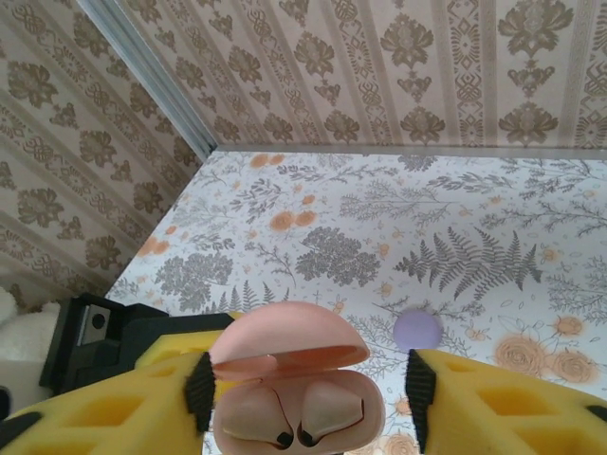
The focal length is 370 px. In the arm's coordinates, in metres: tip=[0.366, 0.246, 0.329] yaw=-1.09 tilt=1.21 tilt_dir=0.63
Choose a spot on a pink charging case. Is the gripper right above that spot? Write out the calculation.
Pink charging case: pixel (299, 403)
Spot straight below the gripper: (325, 382)
Offset right in the picture ≈ -0.008 m
Offset up in the picture ≈ -0.004 m
Picture right, in the arm's axes = (cos(yaw), sin(yaw)) = (cos(-1.09), sin(-1.09)) = (0.462, -0.887)
Picture up, in the arm's axes = (-sin(yaw), cos(yaw)) = (0.887, 0.462)
Move = offset right · picture right + offset up · picture up = -0.008 · (0.462, -0.887) + (-0.004) · (0.887, 0.462) = (-0.007, 0.005) m
Target = tip + move = (0.366, 0.246) + (-0.007, 0.005) = (0.359, 0.251) m
Distance to move = √((-0.007)² + 0.005²) = 0.009 m
Lined up (within 0.02 m)? 0.009 < 0.02, so yes
